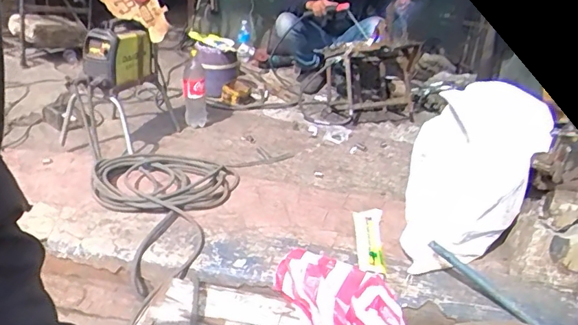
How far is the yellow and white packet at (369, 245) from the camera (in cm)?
144.7
